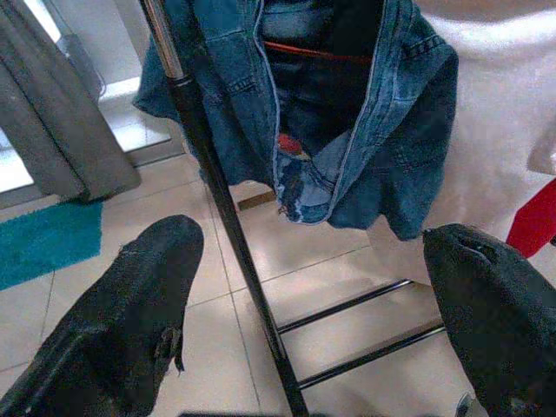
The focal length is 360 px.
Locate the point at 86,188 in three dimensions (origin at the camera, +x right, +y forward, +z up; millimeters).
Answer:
(-649, 1156, 62)

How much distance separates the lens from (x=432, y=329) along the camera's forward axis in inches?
33.25

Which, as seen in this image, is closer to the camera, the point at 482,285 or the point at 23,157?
the point at 482,285

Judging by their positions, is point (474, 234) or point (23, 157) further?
point (23, 157)

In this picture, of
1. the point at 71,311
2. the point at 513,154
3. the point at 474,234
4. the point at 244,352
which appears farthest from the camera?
the point at 244,352

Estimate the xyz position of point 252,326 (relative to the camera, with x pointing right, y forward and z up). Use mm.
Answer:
(-80, 905, -306)

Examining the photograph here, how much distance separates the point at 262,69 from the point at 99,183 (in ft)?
3.325

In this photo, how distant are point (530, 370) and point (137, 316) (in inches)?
2.81

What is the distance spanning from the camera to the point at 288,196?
37.5 cm

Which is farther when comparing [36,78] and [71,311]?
[36,78]

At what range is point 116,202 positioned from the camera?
1.248 meters

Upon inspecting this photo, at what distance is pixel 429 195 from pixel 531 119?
0.149 m

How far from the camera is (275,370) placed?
830mm

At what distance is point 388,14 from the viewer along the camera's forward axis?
27.5 centimetres

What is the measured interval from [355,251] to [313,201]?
2.253 feet

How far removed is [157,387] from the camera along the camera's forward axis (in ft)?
0.253

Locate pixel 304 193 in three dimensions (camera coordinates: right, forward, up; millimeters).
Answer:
(22, 376, 14)

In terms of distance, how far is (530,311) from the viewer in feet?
0.206

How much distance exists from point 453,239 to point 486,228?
54.3 centimetres

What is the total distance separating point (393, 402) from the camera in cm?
75.6

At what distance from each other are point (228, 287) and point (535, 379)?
0.964 meters

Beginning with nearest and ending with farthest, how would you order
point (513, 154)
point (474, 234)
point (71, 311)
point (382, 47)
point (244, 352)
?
point (71, 311), point (474, 234), point (382, 47), point (513, 154), point (244, 352)

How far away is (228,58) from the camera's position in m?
0.363
